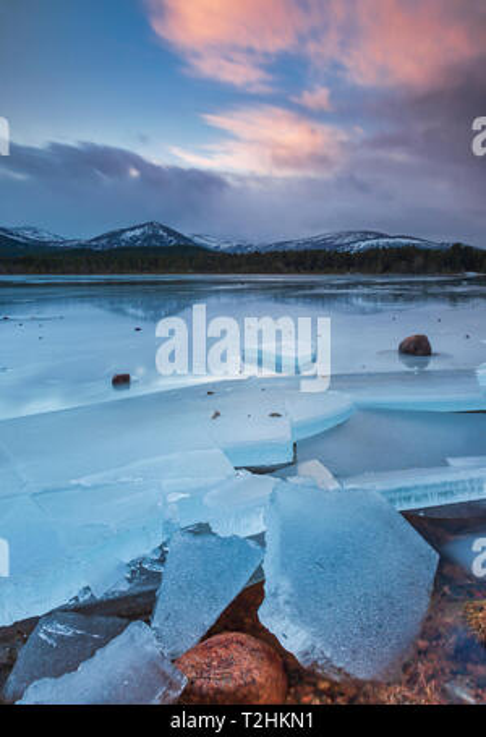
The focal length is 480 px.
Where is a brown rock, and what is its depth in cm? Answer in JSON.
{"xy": [234, 671], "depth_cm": 113.2}
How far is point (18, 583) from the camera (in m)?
1.37
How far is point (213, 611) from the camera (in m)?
1.33
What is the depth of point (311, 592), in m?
1.35
